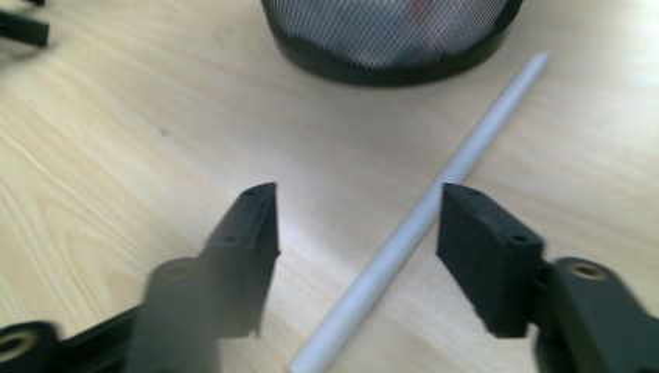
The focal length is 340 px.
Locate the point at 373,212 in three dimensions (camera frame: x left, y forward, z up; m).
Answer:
(-0.023, 0.176, -0.014)

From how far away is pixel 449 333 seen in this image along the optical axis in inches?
5.54

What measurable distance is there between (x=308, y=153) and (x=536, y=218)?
0.126m

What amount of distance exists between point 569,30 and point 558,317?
0.256m

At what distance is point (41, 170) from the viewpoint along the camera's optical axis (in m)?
0.222

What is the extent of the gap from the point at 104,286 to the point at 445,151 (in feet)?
0.640

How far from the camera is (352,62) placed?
8.77 inches

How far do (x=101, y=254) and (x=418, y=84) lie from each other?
0.214 meters

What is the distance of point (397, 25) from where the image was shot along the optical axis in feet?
0.645

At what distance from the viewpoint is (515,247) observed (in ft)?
0.222

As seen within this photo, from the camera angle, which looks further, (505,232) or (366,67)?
(366,67)

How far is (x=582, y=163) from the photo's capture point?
0.583 ft

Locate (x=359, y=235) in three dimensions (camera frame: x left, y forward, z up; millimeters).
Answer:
(-16, 170, -25)

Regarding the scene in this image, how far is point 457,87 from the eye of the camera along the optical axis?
8.62 inches

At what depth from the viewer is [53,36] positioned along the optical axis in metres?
0.323

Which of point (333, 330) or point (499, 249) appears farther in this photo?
point (333, 330)

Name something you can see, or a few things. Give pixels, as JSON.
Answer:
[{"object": "tube", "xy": [434, 202]}]

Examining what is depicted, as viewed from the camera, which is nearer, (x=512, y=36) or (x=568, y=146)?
(x=568, y=146)
